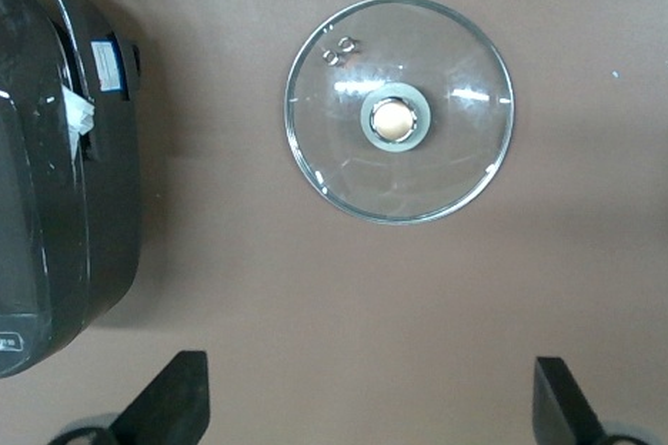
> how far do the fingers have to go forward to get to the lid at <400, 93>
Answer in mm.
390 millimeters.
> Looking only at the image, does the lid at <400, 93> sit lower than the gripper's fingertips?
No.
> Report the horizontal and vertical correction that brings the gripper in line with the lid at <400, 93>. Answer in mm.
Right by 3 millimeters / up by 111 millimeters.
